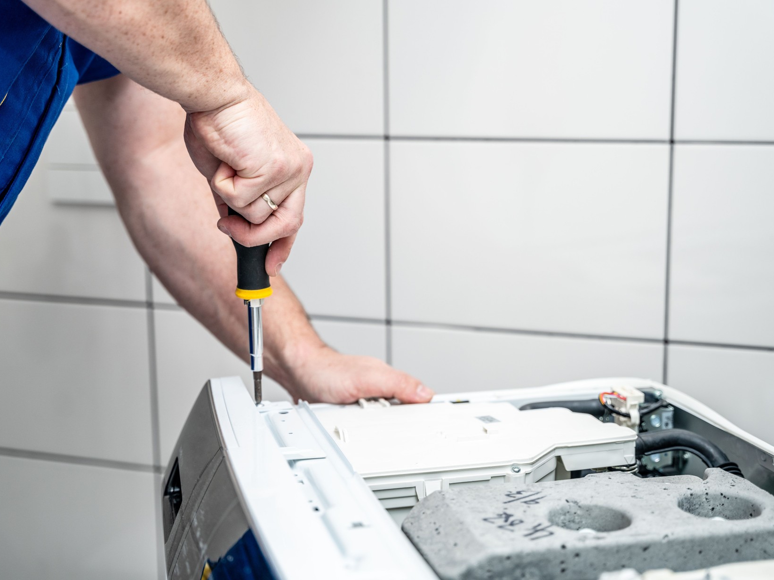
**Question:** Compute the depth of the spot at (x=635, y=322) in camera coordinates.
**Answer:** 116.2 centimetres.

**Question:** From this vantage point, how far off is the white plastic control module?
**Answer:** 76.1 centimetres.

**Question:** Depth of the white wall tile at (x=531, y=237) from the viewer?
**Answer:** 118.3 centimetres.

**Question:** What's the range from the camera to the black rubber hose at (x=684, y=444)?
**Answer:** 81.8 centimetres.

